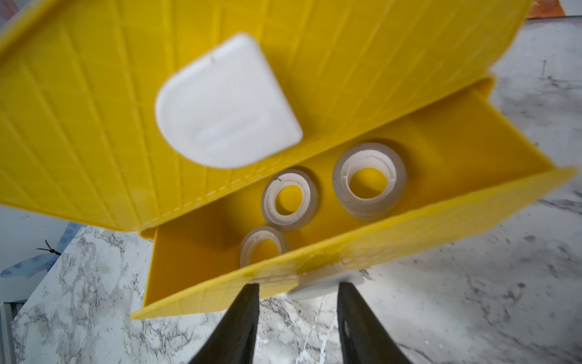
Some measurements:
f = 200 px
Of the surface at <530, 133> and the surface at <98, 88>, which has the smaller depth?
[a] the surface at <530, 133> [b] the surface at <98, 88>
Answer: b
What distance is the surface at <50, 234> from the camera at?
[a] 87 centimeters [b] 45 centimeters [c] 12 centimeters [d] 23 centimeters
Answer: b
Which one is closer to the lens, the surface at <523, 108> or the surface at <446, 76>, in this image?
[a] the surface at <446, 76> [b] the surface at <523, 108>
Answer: a
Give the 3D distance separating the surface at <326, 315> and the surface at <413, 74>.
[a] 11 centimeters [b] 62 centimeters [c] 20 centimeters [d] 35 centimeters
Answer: c
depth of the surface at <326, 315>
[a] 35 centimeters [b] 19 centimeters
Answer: b
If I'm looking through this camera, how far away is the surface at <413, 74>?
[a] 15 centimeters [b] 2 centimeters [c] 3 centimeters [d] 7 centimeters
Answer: d
